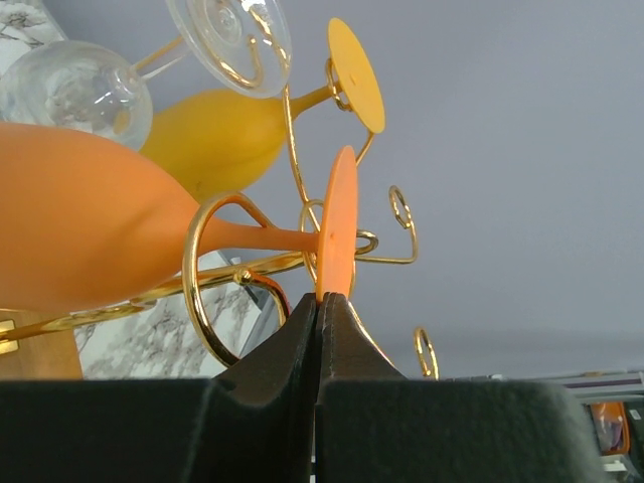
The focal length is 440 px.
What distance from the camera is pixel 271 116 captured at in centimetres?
30.5

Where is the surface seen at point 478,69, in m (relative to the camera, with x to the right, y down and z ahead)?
(0.164, -0.179, 0.448)

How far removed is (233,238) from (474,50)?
0.381 meters

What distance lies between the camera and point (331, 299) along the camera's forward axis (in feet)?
0.437

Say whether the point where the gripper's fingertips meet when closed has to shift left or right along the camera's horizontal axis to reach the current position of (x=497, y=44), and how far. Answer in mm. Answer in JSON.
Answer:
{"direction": "right", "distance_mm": 177}

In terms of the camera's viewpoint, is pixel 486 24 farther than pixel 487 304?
No

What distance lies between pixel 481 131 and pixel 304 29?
22.5 centimetres

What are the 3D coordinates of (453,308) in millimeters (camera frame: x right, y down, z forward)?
(203, 103, 661)

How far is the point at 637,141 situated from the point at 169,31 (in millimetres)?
532

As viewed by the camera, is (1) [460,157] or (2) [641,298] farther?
(2) [641,298]

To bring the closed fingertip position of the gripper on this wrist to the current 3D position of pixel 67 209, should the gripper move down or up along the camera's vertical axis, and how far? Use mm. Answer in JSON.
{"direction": "up", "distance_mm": 31}

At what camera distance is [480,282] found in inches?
24.27

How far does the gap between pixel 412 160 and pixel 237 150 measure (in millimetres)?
282

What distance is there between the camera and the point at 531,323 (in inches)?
25.18

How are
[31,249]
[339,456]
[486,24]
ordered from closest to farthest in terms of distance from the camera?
1. [339,456]
2. [31,249]
3. [486,24]

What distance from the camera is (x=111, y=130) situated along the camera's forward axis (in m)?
0.242

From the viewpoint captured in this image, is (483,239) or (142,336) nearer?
(142,336)

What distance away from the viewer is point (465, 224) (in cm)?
56.5

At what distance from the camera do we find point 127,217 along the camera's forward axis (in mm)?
157

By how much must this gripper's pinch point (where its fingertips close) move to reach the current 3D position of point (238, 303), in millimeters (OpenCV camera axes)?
(-124, 73, 512)

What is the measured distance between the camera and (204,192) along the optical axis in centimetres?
32.7

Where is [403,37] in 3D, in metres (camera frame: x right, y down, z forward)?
(0.084, -0.211, 0.449)

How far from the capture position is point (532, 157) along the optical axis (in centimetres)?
48.9

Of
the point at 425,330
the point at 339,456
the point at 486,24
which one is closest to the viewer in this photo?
the point at 339,456

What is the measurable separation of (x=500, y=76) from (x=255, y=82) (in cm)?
34.2

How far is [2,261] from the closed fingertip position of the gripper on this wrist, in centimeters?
11.0

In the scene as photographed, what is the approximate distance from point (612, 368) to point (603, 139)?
0.395m
